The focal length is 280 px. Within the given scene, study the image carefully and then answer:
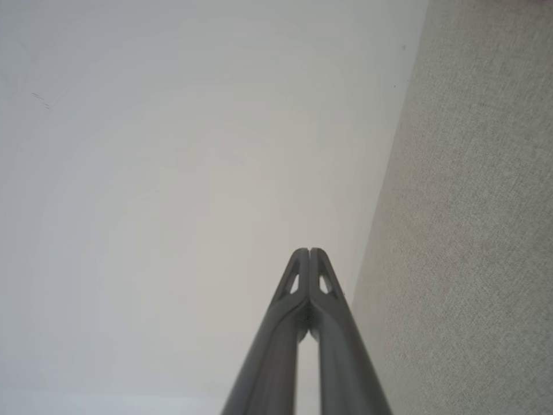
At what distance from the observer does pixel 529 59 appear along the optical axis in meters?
0.144

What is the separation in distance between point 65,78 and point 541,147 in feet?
1.870

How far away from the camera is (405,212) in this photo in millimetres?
273

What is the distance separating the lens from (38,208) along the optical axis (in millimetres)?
522

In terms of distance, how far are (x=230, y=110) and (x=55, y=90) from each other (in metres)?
0.255

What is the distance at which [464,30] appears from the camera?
0.663ft

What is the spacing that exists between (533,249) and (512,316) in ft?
0.131

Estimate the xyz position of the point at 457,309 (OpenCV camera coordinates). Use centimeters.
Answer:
(12.7, 7.2, 18.2)

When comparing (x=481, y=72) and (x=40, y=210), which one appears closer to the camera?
(x=481, y=72)

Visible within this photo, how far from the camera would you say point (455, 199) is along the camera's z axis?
0.194 metres

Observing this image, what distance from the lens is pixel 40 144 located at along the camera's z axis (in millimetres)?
486

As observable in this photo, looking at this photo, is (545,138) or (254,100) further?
(254,100)

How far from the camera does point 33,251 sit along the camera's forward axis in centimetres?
55.0

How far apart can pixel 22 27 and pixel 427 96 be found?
546mm

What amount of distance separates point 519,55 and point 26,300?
835mm

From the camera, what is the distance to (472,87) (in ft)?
0.612

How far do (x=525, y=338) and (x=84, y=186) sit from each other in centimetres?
60.0

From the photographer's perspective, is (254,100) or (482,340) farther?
(254,100)

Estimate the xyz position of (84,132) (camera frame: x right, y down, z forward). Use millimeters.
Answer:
(-298, -116, 480)

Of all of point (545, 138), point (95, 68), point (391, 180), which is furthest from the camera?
point (95, 68)

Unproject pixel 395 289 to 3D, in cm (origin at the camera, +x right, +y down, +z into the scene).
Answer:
(12.6, 8.7, 28.4)

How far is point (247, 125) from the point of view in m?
0.490

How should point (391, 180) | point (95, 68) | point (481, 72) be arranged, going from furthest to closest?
1. point (95, 68)
2. point (391, 180)
3. point (481, 72)
